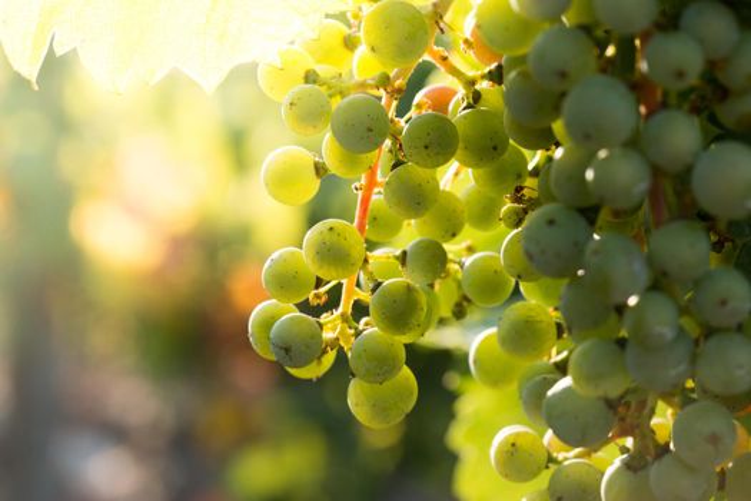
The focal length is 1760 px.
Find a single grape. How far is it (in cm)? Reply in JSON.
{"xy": [577, 415], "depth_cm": 33.7}
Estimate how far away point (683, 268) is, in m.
0.314
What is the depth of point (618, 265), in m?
0.314
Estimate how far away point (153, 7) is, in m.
0.404
